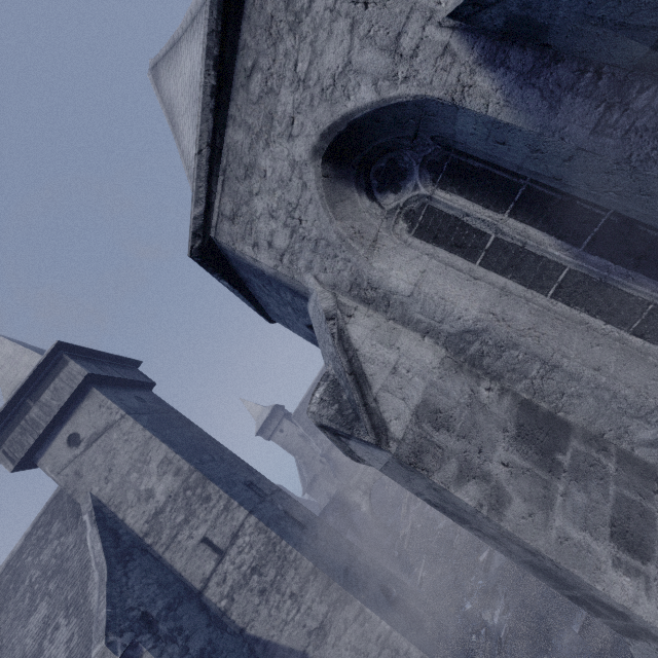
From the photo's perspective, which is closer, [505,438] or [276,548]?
[505,438]

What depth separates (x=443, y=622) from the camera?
977 cm

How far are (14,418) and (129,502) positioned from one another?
16.6 ft

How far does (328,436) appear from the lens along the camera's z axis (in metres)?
2.89

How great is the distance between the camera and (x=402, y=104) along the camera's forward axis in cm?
253

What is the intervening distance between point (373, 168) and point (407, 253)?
92cm

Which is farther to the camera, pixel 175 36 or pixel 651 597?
pixel 175 36

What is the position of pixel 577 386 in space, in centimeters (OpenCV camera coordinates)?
(202, 46, 268)

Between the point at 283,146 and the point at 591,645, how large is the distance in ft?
26.2

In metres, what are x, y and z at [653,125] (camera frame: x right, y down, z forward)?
(1.93, -1.21, 1.96)

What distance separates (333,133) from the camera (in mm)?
2775

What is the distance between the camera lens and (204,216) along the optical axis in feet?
11.9

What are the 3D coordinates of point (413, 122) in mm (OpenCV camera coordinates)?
(696, -1691, 2699)

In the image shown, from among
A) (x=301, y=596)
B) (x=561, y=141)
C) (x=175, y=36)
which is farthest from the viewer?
(x=301, y=596)

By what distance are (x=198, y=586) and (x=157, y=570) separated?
128 cm

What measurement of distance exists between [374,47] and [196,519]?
1181 centimetres

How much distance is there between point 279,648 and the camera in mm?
9000

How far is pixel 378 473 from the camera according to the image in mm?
17594

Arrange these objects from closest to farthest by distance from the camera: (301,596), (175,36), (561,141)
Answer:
(561,141) < (175,36) < (301,596)

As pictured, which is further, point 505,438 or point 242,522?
point 242,522

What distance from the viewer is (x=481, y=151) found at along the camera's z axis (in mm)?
2670

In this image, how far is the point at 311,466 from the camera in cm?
3809

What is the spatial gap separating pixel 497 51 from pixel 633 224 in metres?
1.64
